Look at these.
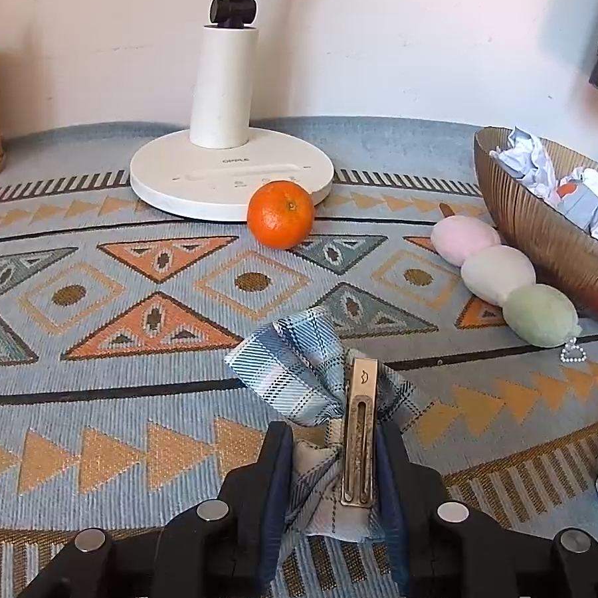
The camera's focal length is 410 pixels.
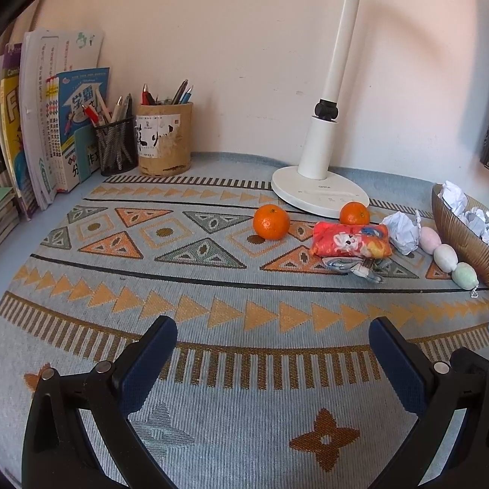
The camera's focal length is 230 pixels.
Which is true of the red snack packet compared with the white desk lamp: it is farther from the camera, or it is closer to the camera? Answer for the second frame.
closer

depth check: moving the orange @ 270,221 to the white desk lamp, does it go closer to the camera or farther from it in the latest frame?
farther

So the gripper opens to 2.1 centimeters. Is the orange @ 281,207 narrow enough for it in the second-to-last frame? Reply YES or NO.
NO

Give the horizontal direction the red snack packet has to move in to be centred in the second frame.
left

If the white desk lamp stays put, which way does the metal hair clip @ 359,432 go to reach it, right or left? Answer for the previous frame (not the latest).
left

